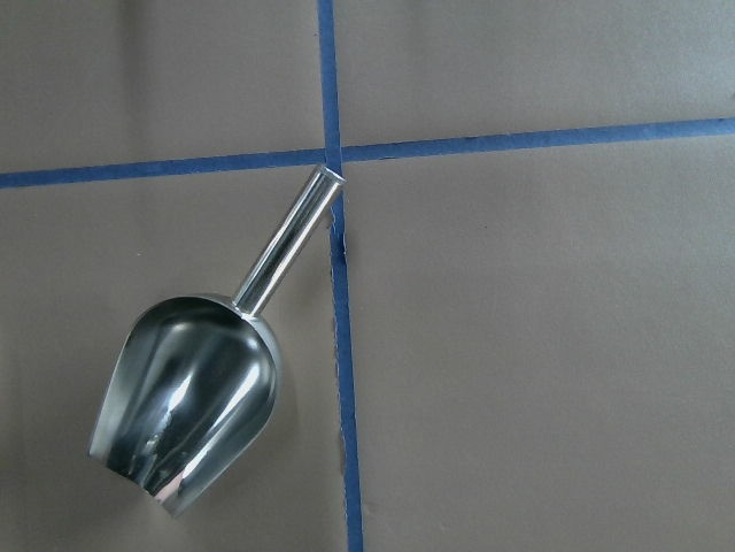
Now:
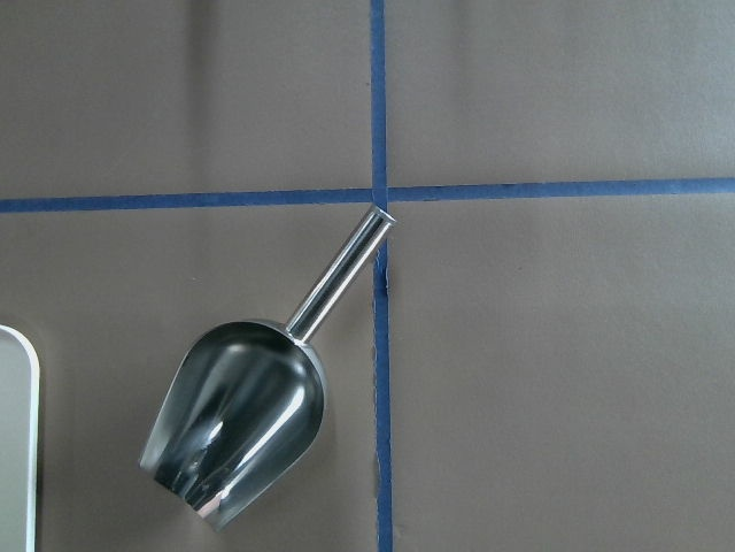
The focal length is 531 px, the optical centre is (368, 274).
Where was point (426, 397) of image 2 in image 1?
[391, 368]
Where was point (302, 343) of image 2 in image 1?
[251, 316]
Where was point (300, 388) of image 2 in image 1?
[254, 363]
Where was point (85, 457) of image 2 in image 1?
[36, 447]
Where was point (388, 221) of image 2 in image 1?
[337, 181]
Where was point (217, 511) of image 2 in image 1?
[176, 494]
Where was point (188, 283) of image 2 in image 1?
[134, 259]
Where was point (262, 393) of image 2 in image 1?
[212, 372]
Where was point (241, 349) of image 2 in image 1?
[187, 325]
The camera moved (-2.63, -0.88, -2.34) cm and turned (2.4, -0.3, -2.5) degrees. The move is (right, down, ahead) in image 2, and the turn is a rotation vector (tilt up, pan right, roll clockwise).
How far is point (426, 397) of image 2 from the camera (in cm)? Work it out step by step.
Match in image 1: (391, 368)
Lens distortion: small
Corrected for the turn = (391, 368) rotated by (-2.4, 0.3, 2.5) degrees = (389, 392)
Shift in x = 389 - 426 = -37 px
Pixels from centre = 389 - 368 = 21 px
Depth = (focal length × move right - pixels from centre × move ahead) / shift = (531 × (-2.63) - 21 × (-2.34)) / (-37) = (-1396.53 - (-49.14)) / (-37) = -1347.39 / (-37) = 36.4 cm
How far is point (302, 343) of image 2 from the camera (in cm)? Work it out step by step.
Match in image 1: (251, 316)
Lens distortion: small
Corrected for the turn = (251, 316) rotated by (-2.4, 0.3, 2.5) degrees = (251, 333)
Shift in x = 251 - 302 = -51 px
Pixels from centre = 251 - 368 = -117 px
Depth = (focal length × move right - pixels from centre × move ahead) / shift = (531 × (-2.63) - (-117) × (-2.34)) / (-51) = (-1396.53 - 273.78) / (-51) = -1670.31 / (-51) = 32.8 cm
